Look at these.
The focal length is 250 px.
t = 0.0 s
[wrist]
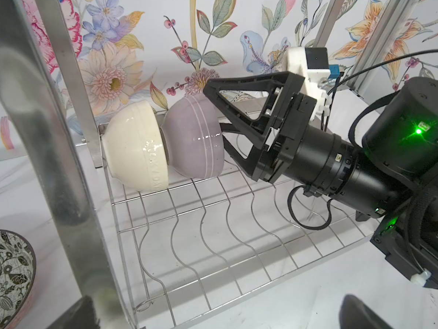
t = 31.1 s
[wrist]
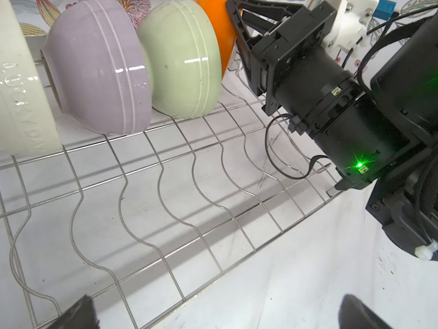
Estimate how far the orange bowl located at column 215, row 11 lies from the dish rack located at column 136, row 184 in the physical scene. 0.192 m
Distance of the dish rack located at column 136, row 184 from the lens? 0.275 m
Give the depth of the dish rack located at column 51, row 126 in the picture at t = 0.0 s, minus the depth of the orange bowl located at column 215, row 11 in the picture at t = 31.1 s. -0.148 m
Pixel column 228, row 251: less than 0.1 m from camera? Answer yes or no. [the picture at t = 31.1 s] no
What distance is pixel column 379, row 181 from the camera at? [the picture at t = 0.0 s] 0.233 m
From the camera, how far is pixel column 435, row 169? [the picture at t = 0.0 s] 0.193 m
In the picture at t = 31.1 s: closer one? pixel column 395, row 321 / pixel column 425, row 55 pixel column 425, row 55
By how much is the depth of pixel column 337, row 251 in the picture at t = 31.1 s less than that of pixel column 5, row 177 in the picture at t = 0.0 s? 0.065 m
